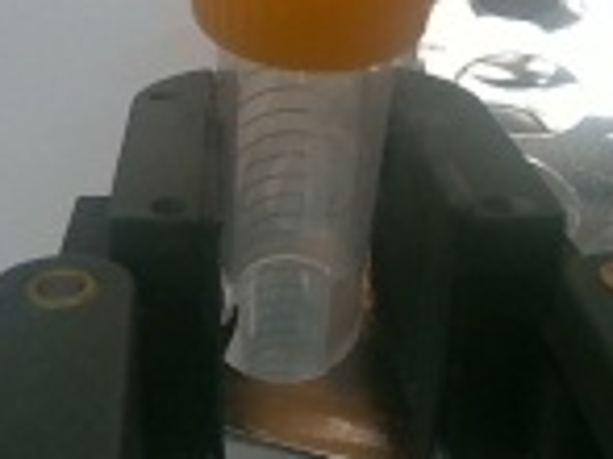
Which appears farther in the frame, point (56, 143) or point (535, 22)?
point (56, 143)

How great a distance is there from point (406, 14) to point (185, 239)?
0.026 m

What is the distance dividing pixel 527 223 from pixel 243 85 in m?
0.026

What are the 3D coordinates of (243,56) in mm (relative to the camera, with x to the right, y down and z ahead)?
(-5, -13, 68)

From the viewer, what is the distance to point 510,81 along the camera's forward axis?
0.139 metres

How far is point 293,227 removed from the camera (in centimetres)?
8.5

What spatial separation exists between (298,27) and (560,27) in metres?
0.095

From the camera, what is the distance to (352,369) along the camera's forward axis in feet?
0.316

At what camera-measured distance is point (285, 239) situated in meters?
0.086

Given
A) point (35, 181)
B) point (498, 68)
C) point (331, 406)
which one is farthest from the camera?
point (35, 181)

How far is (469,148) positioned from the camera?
0.085 m

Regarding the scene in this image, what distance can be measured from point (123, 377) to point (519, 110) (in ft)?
0.287

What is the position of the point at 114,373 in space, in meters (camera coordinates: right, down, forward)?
(-0.014, 0.010, 0.064)

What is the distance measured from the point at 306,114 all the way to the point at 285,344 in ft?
0.090

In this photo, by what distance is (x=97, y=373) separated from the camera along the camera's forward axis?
6.4 cm

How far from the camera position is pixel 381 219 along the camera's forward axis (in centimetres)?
9.5

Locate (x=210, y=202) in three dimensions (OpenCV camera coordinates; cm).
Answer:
(-0.9, -0.2, 7.9)

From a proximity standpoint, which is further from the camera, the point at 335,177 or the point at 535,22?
the point at 535,22

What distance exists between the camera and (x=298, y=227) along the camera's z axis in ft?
0.279

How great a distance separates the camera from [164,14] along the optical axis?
0.270 m

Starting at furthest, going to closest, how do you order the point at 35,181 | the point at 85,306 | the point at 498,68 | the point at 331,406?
the point at 35,181 > the point at 498,68 > the point at 331,406 > the point at 85,306

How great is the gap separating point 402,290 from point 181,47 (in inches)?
7.25

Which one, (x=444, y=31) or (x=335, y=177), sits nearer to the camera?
(x=335, y=177)
